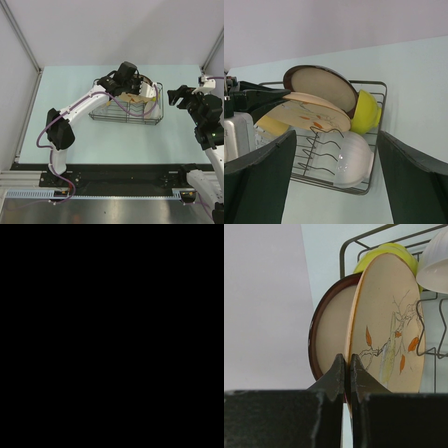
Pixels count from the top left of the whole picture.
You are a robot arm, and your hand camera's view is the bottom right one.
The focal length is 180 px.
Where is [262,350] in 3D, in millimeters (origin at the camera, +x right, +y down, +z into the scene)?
(-185, 36, 470)

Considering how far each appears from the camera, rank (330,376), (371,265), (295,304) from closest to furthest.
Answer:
(330,376), (371,265), (295,304)

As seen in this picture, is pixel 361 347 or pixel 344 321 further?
pixel 344 321

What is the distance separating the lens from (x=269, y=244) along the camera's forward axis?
0.49m

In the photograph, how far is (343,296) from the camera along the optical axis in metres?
0.25

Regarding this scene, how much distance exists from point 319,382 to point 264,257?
1.580 feet

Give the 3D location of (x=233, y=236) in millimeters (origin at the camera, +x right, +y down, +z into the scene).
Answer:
(-235, -229, 434)

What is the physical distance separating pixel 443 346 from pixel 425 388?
0.09 meters

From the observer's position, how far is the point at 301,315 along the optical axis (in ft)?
1.79

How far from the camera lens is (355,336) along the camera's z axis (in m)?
0.16

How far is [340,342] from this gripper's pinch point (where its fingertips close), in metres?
0.12

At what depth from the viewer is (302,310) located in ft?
1.80

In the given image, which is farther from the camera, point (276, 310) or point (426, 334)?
point (276, 310)

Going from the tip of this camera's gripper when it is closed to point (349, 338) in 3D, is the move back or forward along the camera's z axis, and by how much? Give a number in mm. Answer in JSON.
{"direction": "back", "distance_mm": 18}

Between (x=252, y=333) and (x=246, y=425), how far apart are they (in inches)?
18.30

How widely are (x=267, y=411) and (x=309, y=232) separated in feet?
1.92

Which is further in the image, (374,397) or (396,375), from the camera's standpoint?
(396,375)

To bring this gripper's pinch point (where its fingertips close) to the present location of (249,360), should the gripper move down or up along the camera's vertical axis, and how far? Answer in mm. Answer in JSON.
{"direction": "down", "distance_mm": 42}

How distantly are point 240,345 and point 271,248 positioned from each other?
263mm

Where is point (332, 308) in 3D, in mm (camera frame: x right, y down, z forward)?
(-4, -37, 246)

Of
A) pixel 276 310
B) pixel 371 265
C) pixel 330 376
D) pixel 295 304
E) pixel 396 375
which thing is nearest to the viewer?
pixel 330 376

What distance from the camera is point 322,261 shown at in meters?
0.50

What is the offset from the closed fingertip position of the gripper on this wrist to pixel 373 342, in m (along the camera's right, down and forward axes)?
(0.029, -0.010, 0.035)

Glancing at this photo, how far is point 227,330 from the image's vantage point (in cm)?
42.1

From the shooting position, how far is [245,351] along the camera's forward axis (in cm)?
44.4

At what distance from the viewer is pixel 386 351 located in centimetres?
20.8

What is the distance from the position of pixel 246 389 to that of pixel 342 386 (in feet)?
1.41
